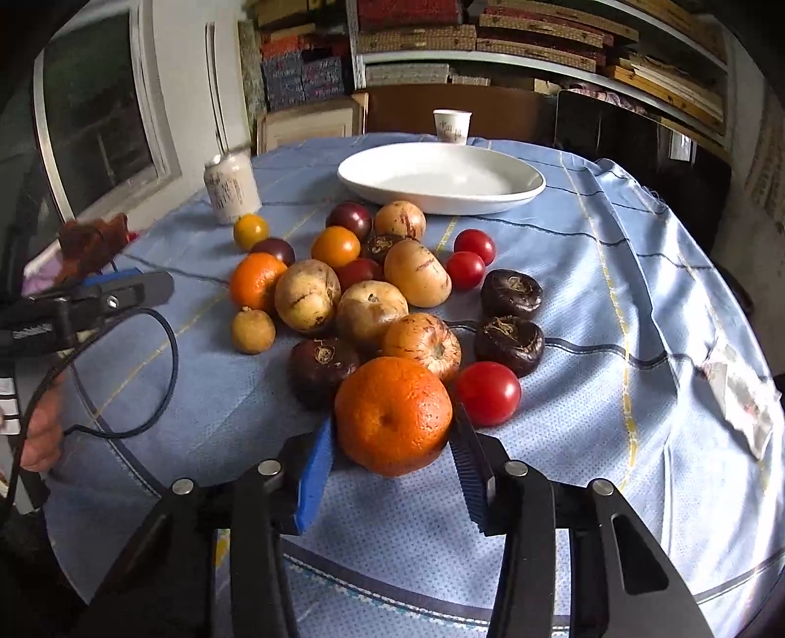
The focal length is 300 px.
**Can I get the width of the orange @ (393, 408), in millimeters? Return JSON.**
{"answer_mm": 43}

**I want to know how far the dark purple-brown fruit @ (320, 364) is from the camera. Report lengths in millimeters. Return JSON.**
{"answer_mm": 146}

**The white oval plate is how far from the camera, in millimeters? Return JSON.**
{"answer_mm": 367}

